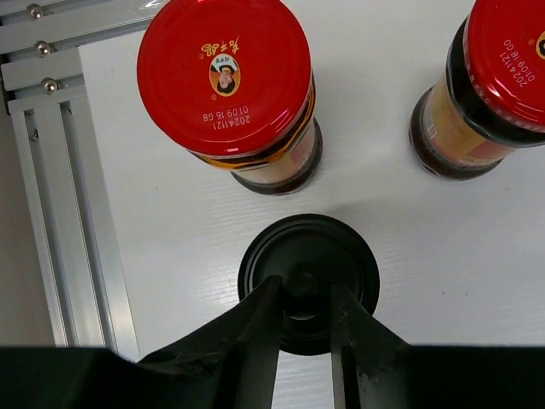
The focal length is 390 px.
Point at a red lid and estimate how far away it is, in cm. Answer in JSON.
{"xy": [225, 64], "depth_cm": 14.3}
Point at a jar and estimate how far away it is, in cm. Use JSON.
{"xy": [536, 69], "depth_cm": 14.0}
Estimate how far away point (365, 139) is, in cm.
27.7
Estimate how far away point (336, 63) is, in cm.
27.9
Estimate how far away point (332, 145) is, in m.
0.279
